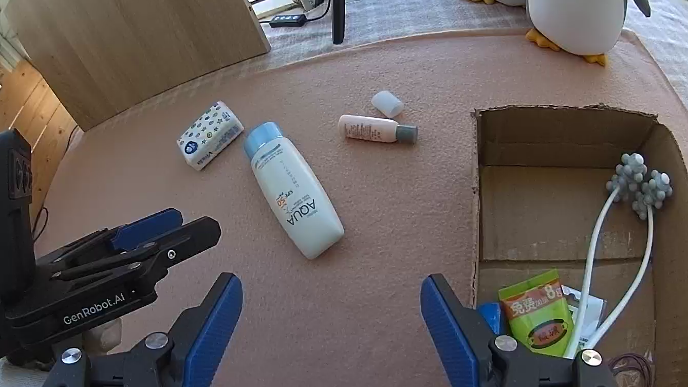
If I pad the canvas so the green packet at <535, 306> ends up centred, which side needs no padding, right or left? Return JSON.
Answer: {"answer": "left"}
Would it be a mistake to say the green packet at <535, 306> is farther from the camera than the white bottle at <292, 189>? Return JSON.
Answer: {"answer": "yes"}
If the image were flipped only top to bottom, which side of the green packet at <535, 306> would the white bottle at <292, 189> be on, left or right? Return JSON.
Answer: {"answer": "left"}
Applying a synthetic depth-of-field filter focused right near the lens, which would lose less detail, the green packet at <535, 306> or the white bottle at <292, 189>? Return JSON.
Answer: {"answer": "the green packet"}
